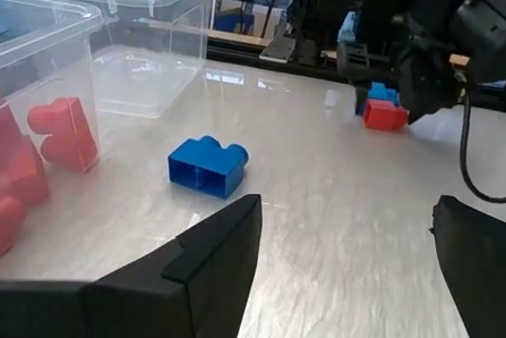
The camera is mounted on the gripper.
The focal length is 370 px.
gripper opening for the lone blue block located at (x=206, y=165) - 72 mm.
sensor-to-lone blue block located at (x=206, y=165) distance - 343 mm.
